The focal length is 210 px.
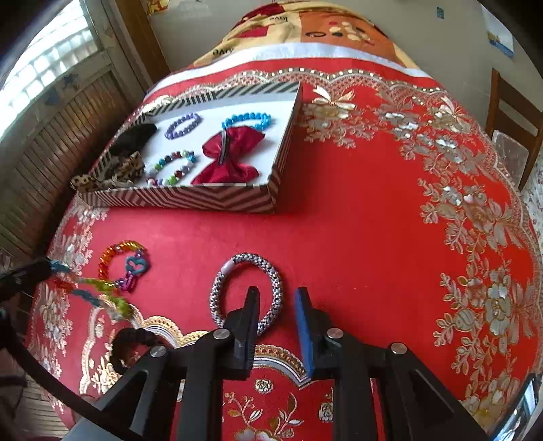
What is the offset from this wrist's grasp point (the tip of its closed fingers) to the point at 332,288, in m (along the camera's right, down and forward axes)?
(0.040, -0.003, 0.011)

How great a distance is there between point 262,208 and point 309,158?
8.3cm

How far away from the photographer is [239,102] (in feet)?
0.956

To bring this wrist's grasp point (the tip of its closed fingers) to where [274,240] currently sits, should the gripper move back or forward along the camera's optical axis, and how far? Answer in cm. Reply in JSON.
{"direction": "forward", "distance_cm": 3.6}

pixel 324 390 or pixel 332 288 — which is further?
pixel 332 288

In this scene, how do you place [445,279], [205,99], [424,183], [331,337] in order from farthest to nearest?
[205,99]
[424,183]
[445,279]
[331,337]

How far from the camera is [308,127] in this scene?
235mm

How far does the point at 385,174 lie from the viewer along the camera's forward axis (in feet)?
0.595

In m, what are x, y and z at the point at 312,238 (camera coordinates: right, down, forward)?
(0.031, -0.002, 0.161)

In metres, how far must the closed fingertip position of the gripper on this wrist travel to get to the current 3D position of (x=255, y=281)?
0.027

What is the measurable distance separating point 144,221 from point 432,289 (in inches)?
11.23

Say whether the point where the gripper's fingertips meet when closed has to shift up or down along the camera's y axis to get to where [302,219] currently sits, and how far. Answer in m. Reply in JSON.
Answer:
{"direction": "up", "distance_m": 0.054}

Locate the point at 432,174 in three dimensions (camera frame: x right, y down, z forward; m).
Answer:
(0.175, -0.073, 0.173)

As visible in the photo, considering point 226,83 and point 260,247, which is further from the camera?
point 226,83

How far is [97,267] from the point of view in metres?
0.188

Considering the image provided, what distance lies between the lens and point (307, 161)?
204 millimetres

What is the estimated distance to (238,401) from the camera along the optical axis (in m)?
0.111

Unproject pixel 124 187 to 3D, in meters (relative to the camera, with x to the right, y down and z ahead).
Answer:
(-0.210, -0.075, 0.233)

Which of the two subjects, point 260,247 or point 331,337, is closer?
point 331,337

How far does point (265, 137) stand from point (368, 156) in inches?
4.87

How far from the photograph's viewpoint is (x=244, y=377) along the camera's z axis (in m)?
0.066

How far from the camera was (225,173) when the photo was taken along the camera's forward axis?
185mm

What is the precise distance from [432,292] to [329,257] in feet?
0.293

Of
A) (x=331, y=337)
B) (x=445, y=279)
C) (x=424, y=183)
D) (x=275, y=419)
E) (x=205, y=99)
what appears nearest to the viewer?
(x=331, y=337)

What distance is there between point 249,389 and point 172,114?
0.446 metres

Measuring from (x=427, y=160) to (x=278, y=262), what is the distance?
0.694ft

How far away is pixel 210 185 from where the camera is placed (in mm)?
154
